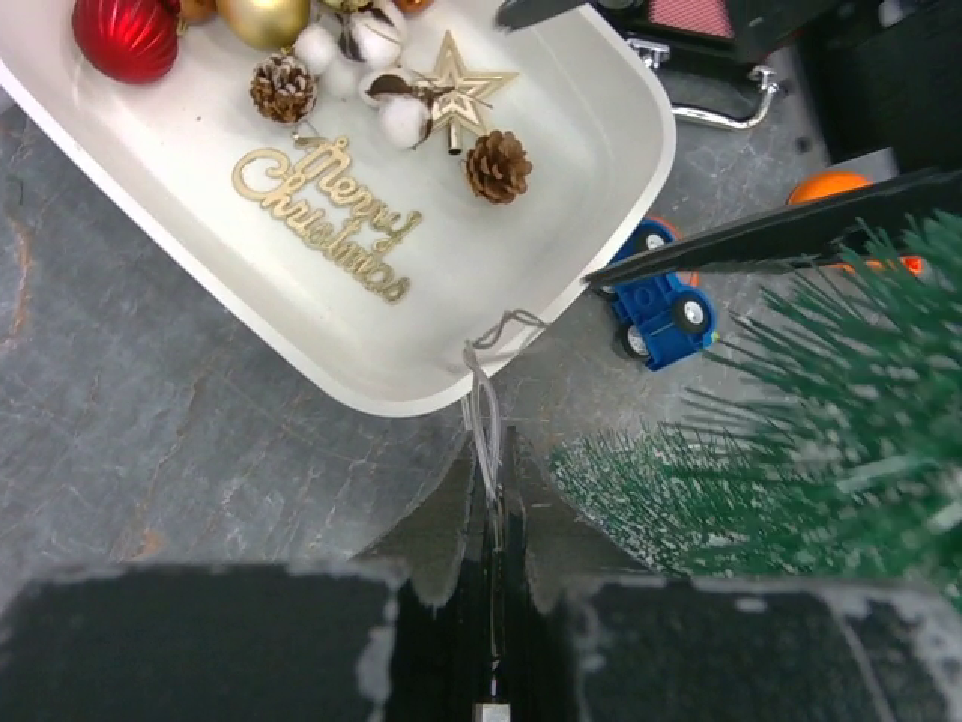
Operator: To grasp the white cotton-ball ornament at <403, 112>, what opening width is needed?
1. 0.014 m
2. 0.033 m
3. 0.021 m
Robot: 2.
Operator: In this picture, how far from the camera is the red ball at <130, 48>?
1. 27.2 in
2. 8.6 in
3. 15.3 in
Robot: 3.
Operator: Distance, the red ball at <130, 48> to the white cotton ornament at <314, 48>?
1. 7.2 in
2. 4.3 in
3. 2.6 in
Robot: 2.
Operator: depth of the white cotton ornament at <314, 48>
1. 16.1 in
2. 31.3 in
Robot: 1.
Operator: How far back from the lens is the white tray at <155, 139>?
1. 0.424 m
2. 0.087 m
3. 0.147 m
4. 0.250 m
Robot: 1.
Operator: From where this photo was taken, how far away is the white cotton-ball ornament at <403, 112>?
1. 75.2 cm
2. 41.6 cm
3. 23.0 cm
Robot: 2.
